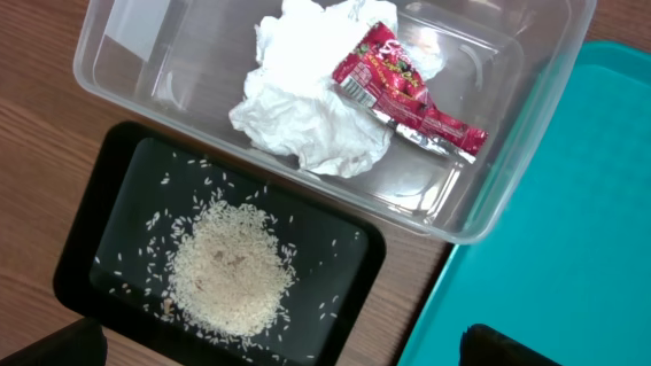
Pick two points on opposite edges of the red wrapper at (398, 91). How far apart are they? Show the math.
Physical size ≈ 13.0 cm
Opposite edges: (356, 49), (467, 160)
Size in pixels = √((467 − 356)² + (160 − 49)²) = 157 px
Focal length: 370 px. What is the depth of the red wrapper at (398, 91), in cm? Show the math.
Depth = focal length × physical size ÷ size in pixels = 370 × 13.0 ÷ 157 = 30.6 cm
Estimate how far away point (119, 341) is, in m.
0.391
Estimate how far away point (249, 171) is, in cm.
36.2
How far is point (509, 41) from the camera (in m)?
0.325
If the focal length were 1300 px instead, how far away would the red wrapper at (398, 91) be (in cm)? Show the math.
Depth = focal length × physical size ÷ size in pixels = 1300 × 13.0 ÷ 157 = 107.6 cm
